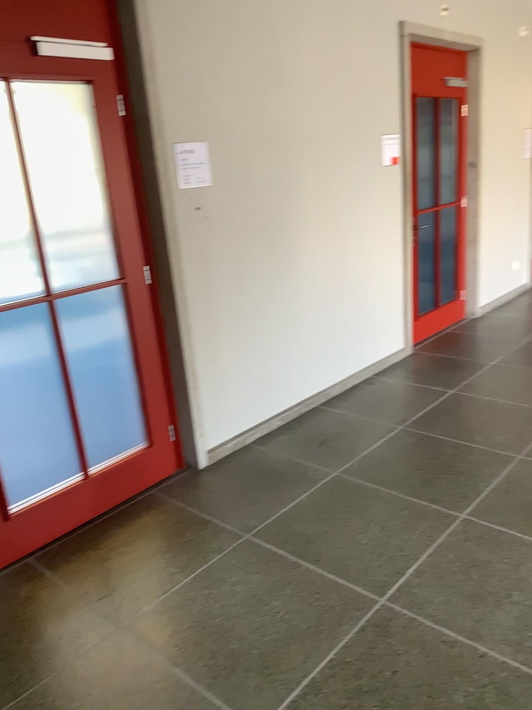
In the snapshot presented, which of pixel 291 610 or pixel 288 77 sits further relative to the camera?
pixel 288 77

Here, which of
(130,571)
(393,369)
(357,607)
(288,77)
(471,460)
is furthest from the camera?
(393,369)

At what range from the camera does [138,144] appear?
9.12ft

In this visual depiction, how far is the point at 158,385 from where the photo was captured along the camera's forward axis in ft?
10.1

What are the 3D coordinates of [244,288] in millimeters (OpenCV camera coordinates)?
(-120, -337, 3389)

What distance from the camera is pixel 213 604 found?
7.24 feet

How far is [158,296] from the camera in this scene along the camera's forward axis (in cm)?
299

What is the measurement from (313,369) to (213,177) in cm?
147

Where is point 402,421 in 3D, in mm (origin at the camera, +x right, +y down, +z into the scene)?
(847, 459, 3652)

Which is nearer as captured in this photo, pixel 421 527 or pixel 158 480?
pixel 421 527

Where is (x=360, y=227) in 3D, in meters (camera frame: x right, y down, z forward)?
(0.67, -0.84, 4.16)

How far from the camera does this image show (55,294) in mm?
2547

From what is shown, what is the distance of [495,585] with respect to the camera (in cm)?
219

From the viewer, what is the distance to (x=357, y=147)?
4.01m

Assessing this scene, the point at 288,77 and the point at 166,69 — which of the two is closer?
the point at 166,69

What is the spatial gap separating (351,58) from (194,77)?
1.41m

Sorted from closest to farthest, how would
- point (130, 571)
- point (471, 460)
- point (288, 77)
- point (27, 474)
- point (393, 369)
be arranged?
point (130, 571) → point (27, 474) → point (471, 460) → point (288, 77) → point (393, 369)

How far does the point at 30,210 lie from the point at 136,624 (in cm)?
166

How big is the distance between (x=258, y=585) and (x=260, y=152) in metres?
2.27

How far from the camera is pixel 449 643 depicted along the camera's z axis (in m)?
1.95

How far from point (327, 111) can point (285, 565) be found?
2.73 meters

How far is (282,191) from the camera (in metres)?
3.52

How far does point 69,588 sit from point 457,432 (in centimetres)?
223
